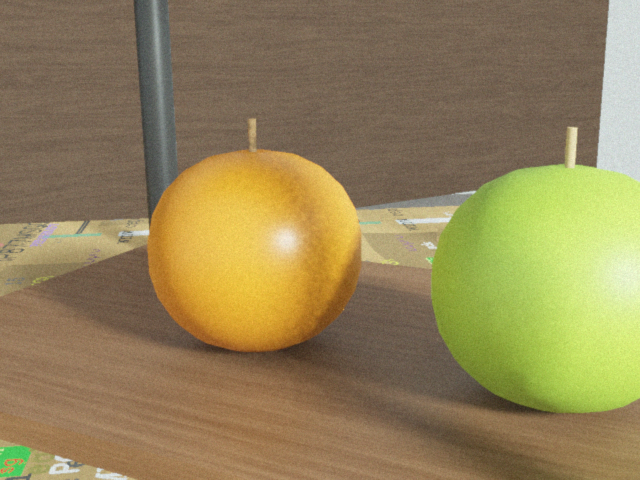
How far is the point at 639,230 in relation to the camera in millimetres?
175

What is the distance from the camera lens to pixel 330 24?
415.4cm

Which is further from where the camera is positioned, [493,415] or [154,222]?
[154,222]

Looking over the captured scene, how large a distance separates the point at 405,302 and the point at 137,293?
0.349 feet

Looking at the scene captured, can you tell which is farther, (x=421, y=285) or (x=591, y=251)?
(x=421, y=285)

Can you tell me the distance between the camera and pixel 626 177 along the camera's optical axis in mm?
192

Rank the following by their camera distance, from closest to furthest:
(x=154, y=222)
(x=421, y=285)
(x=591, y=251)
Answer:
(x=591, y=251), (x=154, y=222), (x=421, y=285)

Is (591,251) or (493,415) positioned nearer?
(591,251)

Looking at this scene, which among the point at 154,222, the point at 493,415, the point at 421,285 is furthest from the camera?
the point at 421,285

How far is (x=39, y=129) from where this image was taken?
346.7cm

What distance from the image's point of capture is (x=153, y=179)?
0.382 metres

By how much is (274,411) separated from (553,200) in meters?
0.090

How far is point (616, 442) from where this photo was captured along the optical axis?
0.615 feet

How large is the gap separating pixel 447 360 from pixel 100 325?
12.2cm

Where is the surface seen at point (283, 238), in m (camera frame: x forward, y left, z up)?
(0.215, 0.010, 0.000)

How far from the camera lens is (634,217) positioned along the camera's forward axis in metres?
0.177

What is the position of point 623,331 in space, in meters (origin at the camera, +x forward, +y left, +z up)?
(0.172, -0.068, -0.020)

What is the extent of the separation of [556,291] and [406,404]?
0.057 m

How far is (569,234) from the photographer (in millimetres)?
175

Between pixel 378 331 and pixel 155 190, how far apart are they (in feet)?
0.550

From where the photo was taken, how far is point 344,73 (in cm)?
426.4

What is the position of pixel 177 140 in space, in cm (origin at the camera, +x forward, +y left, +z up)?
(382.5, 71.0, 49.6)

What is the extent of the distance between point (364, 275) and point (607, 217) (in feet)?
0.523
